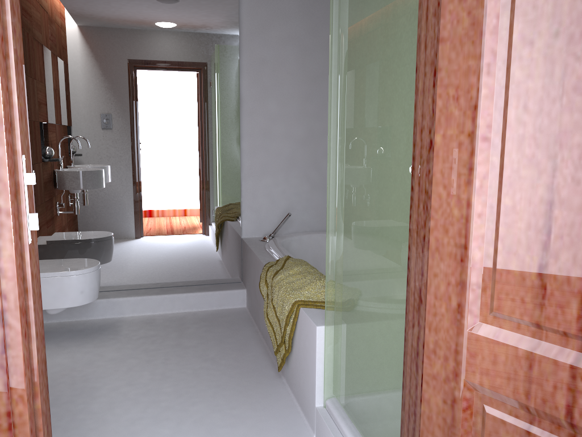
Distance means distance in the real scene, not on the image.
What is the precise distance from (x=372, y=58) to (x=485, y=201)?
2.59 ft

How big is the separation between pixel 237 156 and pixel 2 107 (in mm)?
2779

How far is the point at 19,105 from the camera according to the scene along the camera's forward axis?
29.7 inches

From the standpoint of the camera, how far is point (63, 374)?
2.48 meters

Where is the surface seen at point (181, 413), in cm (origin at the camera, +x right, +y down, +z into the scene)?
(-46, 82, 214)

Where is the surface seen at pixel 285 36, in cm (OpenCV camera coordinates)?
(-4, -125, 346)

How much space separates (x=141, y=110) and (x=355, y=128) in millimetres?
2070

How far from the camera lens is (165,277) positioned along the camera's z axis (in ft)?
11.4

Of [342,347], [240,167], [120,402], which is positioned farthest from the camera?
[240,167]

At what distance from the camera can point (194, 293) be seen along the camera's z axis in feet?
11.1

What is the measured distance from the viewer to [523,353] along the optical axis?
2.60 feet

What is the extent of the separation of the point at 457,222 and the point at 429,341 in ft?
0.76

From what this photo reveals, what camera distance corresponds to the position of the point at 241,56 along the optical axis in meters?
3.40

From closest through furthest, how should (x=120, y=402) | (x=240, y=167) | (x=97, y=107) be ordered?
1. (x=120, y=402)
2. (x=97, y=107)
3. (x=240, y=167)

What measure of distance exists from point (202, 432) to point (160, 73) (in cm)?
225

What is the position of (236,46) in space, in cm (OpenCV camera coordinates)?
(-36, -115, 336)

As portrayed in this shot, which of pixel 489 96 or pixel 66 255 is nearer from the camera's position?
pixel 489 96

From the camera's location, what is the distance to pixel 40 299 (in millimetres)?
837

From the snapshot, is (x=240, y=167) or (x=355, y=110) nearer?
(x=355, y=110)

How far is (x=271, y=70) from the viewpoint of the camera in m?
3.47

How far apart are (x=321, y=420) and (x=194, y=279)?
1.86 metres

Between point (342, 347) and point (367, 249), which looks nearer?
point (367, 249)

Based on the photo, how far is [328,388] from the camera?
193cm
